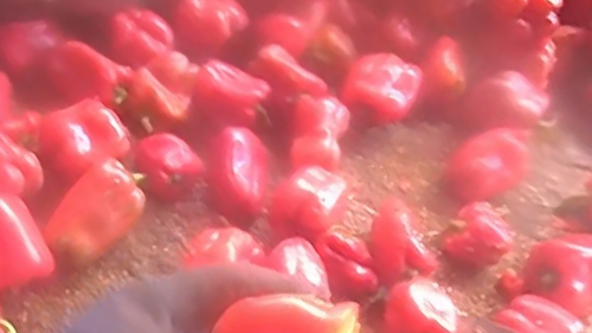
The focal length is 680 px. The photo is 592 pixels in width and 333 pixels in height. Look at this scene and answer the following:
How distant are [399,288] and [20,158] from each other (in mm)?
454

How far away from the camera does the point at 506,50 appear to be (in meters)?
0.926

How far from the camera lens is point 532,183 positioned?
0.891 metres

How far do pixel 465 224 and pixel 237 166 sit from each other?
0.277m

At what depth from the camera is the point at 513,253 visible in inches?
33.31

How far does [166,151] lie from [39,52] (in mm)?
310

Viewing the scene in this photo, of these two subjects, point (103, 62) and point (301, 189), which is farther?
point (103, 62)

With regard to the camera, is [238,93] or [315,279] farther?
[238,93]

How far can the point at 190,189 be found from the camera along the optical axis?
0.847m

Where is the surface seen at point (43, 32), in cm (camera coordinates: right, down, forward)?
(-36.4, -19.3, 97.0)

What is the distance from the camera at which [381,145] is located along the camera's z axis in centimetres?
91.2

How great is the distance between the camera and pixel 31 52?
0.978 meters

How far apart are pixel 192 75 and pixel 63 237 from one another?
279mm

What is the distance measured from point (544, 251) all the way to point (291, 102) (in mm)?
358

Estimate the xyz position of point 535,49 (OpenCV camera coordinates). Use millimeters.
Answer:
(315, -154, 913)

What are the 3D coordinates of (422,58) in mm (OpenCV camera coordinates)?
(179, -153, 979)

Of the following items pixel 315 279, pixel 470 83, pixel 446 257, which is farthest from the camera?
pixel 470 83

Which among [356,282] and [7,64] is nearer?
[356,282]

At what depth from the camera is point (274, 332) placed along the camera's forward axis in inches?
10.44

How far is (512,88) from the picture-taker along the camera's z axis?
0.873 meters

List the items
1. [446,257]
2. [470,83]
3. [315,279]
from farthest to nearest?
[470,83], [446,257], [315,279]

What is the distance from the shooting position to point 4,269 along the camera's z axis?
70.3 centimetres

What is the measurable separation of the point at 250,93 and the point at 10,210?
0.328m
